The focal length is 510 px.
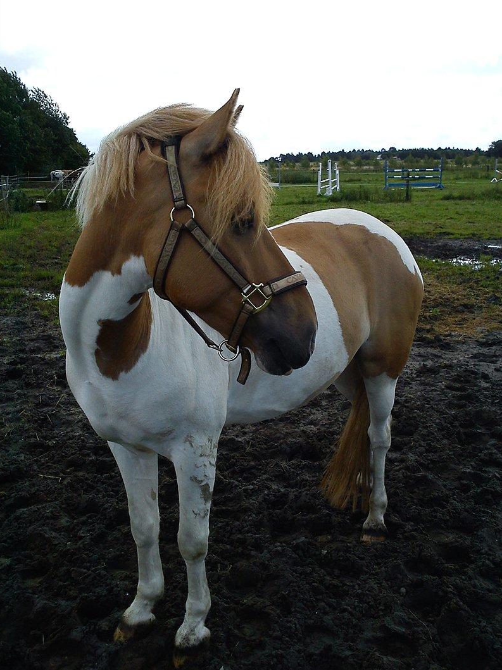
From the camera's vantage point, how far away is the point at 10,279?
25.2 feet

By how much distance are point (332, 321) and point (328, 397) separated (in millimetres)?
2239

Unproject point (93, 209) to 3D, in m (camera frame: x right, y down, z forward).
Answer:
(-0.51, -0.41, 1.65)

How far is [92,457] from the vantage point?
3566 millimetres

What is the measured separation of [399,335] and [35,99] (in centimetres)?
4846

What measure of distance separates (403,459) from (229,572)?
5.28 ft

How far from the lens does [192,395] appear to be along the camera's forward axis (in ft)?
6.19

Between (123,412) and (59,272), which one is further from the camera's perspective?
(59,272)

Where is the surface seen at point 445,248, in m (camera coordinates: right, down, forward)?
(3.94, -1.75, 10.32)

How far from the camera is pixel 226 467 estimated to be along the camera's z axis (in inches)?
138

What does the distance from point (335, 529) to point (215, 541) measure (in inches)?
28.6

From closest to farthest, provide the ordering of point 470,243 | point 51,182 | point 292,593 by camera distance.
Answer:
point 292,593
point 470,243
point 51,182

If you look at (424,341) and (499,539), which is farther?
(424,341)

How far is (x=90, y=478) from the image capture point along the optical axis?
3.34m

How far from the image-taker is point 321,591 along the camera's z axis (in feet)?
8.21

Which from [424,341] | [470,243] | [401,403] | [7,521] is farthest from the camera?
[470,243]

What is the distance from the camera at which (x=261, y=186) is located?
5.09ft

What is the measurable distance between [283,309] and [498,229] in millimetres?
12992

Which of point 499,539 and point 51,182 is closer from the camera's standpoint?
point 499,539

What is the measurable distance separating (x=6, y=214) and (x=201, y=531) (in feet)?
44.6

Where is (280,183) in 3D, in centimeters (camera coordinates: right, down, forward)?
(157, -817, 2753)

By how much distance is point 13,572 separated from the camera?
257cm

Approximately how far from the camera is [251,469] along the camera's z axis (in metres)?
3.51
